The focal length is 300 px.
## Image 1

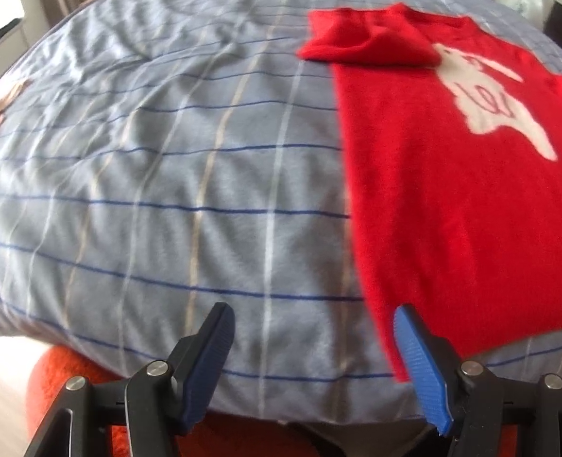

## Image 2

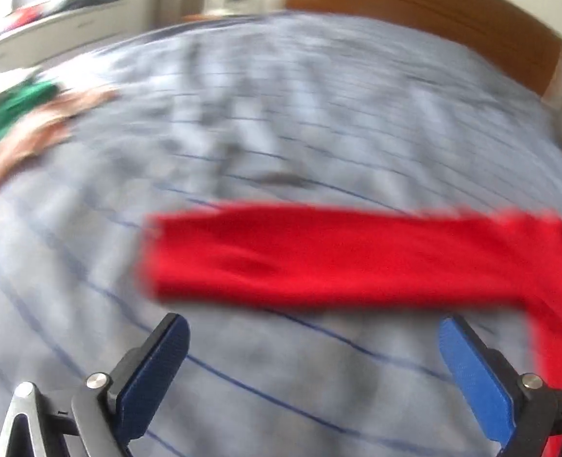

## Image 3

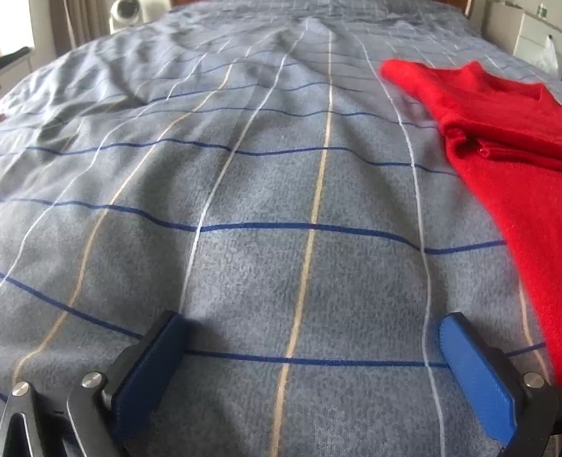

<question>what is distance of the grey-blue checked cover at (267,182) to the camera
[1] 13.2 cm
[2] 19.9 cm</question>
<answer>[1]</answer>
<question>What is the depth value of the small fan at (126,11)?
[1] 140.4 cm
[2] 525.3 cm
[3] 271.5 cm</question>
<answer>[1]</answer>
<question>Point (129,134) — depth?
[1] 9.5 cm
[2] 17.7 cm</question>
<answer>[2]</answer>
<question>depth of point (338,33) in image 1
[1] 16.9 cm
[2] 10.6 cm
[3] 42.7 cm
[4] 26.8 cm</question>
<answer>[4]</answer>
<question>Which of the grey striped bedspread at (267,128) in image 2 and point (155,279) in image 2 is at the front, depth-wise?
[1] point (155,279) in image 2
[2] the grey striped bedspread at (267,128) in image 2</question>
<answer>[1]</answer>
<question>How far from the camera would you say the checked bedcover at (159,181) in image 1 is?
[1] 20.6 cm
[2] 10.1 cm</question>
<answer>[1]</answer>
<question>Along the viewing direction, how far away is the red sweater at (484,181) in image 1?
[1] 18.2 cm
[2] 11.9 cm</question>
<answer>[1]</answer>
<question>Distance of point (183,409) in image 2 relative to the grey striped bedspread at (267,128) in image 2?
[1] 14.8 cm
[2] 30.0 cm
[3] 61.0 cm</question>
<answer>[2]</answer>
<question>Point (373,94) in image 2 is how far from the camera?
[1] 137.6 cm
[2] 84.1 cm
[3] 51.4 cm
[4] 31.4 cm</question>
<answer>[3]</answer>
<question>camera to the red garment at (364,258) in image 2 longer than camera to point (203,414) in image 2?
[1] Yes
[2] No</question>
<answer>[1]</answer>
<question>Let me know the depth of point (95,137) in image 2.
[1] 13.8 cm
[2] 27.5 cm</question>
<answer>[2]</answer>
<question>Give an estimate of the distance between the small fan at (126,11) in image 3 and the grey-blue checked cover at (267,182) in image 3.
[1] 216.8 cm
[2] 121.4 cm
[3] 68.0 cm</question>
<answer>[1]</answer>
